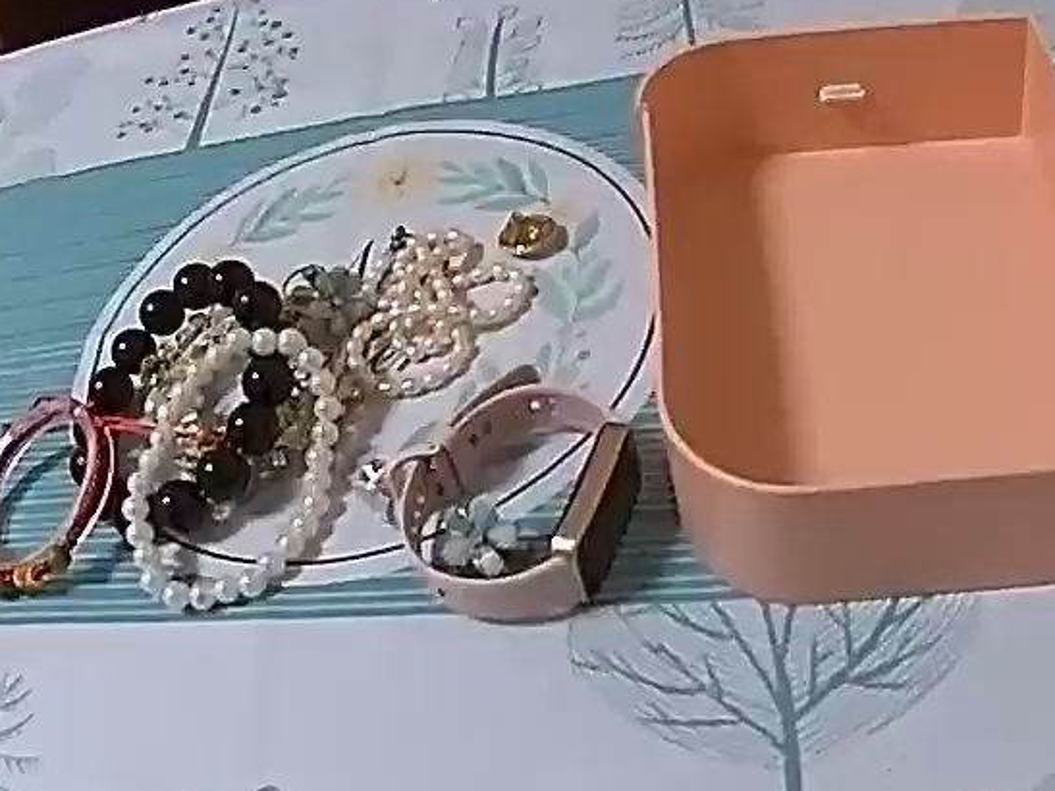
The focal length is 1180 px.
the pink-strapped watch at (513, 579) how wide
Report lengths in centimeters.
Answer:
6.4cm
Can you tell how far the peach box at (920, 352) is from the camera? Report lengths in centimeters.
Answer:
30.7cm
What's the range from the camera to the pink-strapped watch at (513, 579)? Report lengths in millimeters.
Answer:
276mm
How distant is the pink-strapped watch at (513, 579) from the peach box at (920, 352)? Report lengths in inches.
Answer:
5.3in
